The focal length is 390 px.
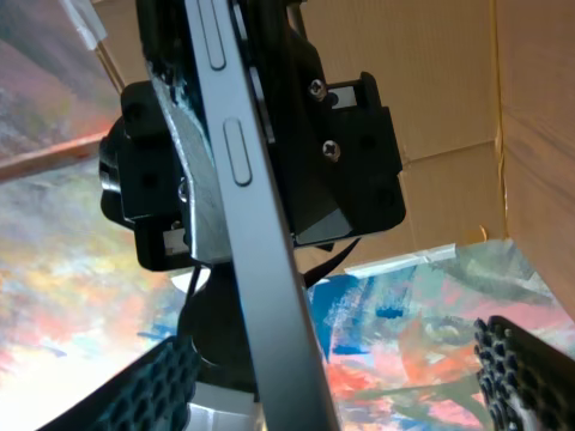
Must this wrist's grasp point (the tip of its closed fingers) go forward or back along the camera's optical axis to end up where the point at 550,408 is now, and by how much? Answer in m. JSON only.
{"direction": "back", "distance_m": 0.028}

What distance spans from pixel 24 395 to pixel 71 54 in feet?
3.240

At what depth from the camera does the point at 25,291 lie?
3.095ft

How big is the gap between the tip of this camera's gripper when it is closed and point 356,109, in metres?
0.091

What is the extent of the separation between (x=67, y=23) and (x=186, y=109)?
0.692m

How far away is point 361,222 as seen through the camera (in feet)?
0.436

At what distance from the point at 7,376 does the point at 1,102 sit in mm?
790

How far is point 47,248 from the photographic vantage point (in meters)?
0.872

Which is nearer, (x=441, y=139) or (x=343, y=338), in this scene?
(x=441, y=139)

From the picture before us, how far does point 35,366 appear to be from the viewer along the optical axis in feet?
3.545

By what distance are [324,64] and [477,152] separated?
12.09 inches

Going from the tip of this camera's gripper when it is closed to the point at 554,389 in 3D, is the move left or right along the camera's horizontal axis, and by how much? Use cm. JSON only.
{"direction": "right", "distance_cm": 3.8}

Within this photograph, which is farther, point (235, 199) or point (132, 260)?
point (132, 260)

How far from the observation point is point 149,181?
14.5 centimetres

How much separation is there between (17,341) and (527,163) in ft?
3.981

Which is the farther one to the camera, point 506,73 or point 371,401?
point 371,401

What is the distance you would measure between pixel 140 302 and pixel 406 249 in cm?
61.2

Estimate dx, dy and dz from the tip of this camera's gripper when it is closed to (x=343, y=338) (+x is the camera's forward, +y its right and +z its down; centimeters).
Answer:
(84.7, 13.0, 26.5)

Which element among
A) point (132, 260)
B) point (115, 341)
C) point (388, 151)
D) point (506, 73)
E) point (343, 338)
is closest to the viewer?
point (388, 151)

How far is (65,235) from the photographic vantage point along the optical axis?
84.8 centimetres

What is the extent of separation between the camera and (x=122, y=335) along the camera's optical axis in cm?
98.8

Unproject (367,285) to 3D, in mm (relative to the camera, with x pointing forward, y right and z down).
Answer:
(848, 178, 155)

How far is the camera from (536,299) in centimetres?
83.1

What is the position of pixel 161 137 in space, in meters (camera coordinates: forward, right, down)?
(0.138, -0.043, -0.027)

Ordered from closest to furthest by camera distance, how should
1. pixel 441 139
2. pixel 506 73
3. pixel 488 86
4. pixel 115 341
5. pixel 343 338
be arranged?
pixel 506 73
pixel 488 86
pixel 441 139
pixel 343 338
pixel 115 341

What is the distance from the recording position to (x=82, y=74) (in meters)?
0.675

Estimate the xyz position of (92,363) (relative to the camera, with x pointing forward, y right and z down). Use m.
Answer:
(1.050, -0.500, 0.383)
